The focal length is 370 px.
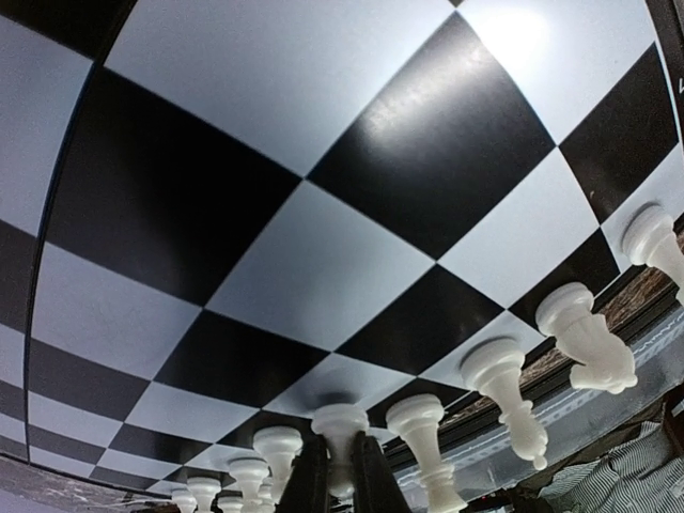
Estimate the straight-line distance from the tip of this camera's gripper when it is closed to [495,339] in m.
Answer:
0.053

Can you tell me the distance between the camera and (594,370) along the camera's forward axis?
0.070 m

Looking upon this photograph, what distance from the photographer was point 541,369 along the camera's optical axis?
0.162 m

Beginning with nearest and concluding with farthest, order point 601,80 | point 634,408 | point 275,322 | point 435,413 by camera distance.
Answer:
point 601,80 → point 275,322 → point 435,413 → point 634,408

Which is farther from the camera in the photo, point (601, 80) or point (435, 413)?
point (435, 413)

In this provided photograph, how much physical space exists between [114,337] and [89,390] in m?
0.029

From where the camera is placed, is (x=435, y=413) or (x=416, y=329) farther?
(x=435, y=413)

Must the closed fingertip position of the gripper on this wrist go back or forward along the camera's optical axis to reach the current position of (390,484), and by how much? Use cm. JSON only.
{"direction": "back", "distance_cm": 2.6}

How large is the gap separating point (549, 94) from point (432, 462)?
97 millimetres

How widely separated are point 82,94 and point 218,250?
3.2cm

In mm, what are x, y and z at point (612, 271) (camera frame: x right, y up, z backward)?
(82, -4, -85)

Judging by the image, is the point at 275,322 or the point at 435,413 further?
the point at 435,413

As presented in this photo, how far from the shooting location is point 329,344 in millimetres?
79

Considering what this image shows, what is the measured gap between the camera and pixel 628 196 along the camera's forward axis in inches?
2.61

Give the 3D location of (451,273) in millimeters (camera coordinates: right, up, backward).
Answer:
(24, -3, -71)

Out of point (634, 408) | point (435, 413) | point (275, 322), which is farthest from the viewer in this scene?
point (634, 408)

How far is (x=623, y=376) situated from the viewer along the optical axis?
0.064 metres

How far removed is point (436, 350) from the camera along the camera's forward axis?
0.294ft

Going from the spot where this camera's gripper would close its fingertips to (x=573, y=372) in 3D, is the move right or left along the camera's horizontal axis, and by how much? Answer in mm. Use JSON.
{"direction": "right", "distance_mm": 57}

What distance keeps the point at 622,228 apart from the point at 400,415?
0.083m

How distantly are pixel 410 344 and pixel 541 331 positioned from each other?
38 millimetres

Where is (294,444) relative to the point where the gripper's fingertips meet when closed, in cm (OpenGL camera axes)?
(-1.4, -0.3, -1.1)

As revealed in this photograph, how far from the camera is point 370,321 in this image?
76mm

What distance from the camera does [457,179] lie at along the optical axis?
56mm

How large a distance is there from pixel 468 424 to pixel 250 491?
5.34 inches

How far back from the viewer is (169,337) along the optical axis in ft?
0.225

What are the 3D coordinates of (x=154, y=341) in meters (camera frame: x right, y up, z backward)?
(-0.037, -0.017, -0.069)
